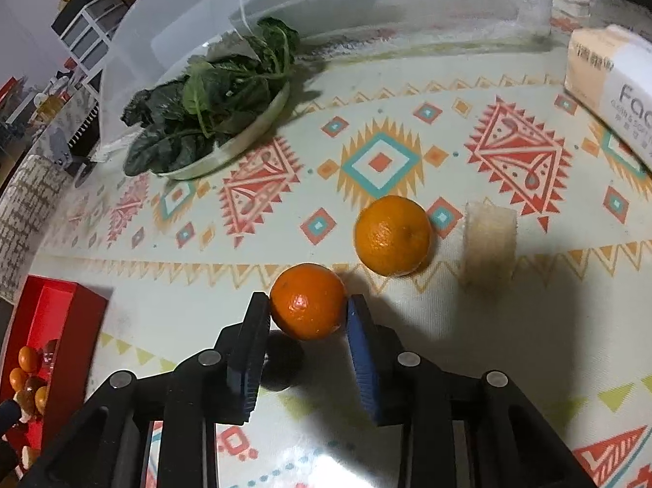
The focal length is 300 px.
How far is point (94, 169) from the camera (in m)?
0.455
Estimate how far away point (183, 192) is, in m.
0.257
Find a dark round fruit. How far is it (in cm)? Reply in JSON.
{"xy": [283, 363], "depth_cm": 11.7}
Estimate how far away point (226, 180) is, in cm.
23.8
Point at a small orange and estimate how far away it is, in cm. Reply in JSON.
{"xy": [308, 300], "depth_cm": 10.7}
